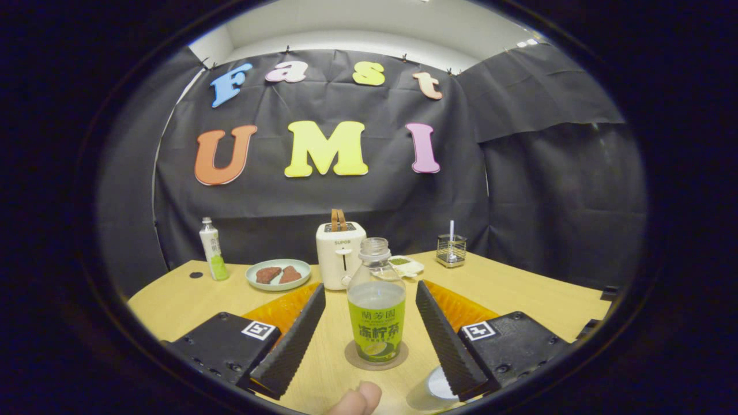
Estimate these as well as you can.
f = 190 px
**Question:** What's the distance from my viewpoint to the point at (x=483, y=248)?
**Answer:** 92.5 cm.

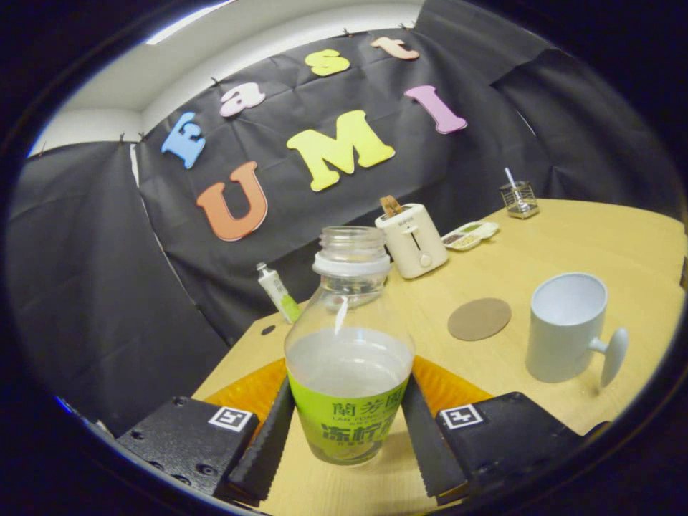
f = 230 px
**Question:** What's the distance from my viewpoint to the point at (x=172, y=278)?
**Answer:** 68.5 cm.

